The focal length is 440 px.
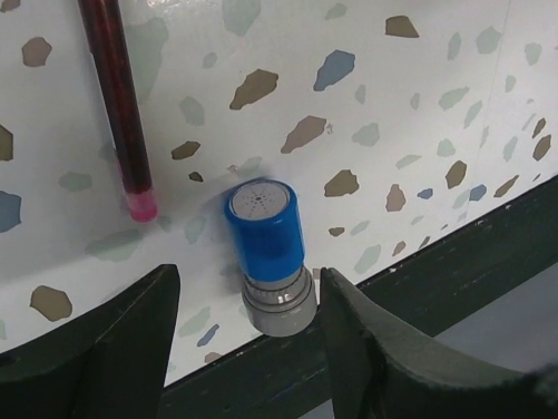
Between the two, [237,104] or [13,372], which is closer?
[13,372]

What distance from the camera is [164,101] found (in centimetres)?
13.5

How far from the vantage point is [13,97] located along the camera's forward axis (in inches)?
4.51

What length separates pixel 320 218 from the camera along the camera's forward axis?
0.20 m

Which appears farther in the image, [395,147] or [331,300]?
[395,147]

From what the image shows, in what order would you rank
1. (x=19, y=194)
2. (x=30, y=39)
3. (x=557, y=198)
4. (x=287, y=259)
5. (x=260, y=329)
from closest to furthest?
(x=30, y=39) → (x=19, y=194) → (x=287, y=259) → (x=260, y=329) → (x=557, y=198)

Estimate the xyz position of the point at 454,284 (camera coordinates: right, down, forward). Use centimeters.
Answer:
(12.5, 5.3, 30.9)

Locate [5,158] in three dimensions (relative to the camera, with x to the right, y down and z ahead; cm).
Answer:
(-7.9, -1.5, 12.3)

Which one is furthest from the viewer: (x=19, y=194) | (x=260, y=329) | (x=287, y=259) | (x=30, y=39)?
(x=260, y=329)

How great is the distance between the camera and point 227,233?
0.18 m

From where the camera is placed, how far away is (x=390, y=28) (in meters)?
0.16

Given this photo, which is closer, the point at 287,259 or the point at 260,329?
the point at 287,259

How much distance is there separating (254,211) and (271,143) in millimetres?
28

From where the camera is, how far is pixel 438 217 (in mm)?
254

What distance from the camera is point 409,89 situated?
0.597ft

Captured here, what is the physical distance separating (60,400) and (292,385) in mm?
241

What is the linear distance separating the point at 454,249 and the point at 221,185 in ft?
0.60

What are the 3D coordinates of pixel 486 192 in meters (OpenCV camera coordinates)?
(0.125, -0.010, 0.262)

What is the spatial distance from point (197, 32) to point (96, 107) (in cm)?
3.7

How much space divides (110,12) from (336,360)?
10.4 centimetres

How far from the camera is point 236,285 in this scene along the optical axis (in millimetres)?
205

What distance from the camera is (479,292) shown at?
0.34 m

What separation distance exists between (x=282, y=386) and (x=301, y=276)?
0.420ft
